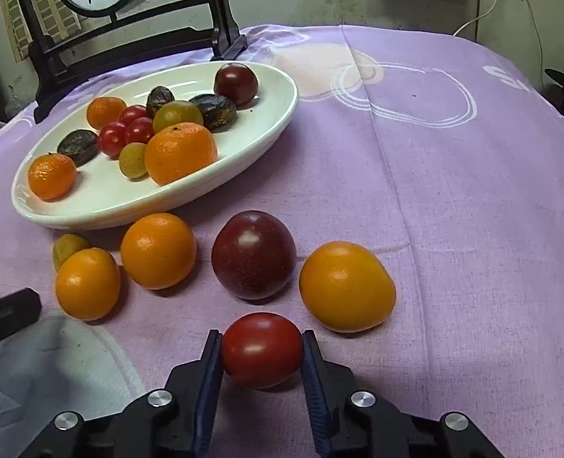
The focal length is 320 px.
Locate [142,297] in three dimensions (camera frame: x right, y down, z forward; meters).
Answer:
(-0.073, 0.035, 0.151)

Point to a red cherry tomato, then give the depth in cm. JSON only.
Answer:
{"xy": [262, 349], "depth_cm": 10.3}

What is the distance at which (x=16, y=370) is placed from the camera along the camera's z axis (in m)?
0.120

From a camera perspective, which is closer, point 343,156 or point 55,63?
point 343,156

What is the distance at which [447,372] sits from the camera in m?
0.110

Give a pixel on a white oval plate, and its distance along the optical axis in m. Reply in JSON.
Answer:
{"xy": [97, 213], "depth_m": 0.145}

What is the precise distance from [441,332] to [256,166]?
15.6cm

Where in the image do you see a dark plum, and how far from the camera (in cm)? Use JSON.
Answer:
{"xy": [253, 254], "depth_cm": 12.7}

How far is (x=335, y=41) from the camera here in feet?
1.242

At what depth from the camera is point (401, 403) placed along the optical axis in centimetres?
10.6

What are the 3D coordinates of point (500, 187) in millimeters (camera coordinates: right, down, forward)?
(149, -32, 178)

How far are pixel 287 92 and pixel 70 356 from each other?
9.24 inches

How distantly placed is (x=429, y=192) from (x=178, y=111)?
0.176 metres

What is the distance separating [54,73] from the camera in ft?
1.361

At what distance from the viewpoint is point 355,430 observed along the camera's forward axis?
0.217ft

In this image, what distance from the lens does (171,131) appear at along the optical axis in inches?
6.91

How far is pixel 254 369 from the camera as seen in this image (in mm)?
102

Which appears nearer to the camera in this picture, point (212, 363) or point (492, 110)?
point (212, 363)

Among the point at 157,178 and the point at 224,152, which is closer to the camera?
the point at 157,178

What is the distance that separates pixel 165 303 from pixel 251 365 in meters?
0.067
